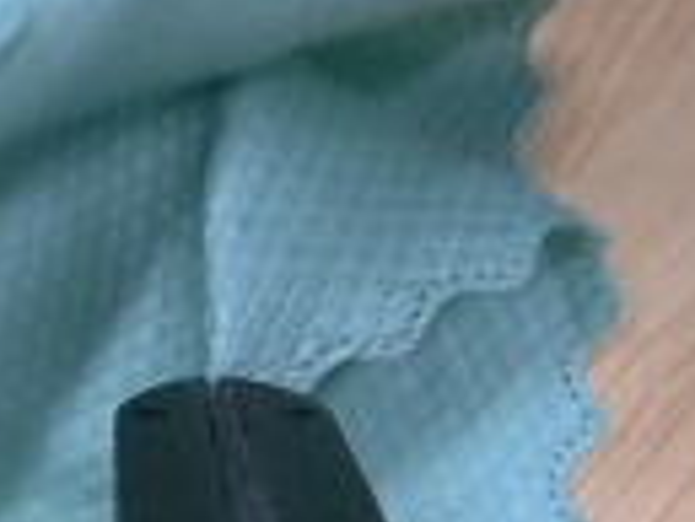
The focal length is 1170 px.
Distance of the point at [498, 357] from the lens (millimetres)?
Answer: 122 millimetres
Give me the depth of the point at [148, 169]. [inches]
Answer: 4.9 inches
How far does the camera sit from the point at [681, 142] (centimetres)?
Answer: 15.5 centimetres
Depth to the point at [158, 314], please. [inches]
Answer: 4.7 inches
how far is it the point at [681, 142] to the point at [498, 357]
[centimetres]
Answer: 4.7 centimetres
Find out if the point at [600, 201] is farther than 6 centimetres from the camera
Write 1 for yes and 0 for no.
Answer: 1
